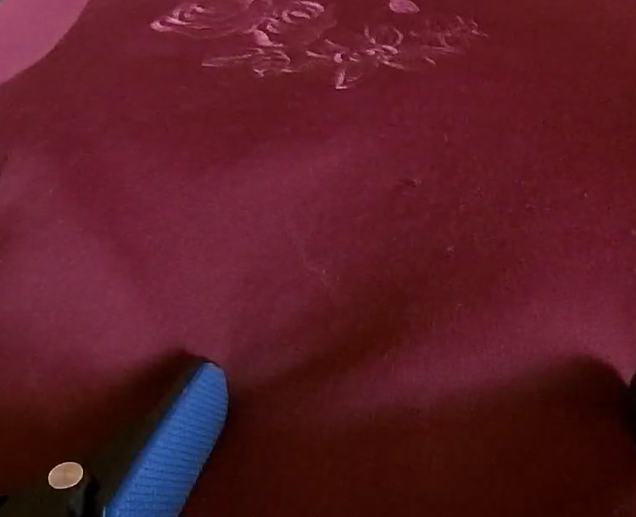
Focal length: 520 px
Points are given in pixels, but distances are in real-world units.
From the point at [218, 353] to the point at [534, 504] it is 0.075 m.
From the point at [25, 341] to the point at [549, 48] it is 0.209 m.
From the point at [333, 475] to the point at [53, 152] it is 0.129 m.
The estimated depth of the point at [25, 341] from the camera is 0.117 m.
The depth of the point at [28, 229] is 0.136 m.
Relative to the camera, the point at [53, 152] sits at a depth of 0.154 m.
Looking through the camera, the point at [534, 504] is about 0.089 m away.
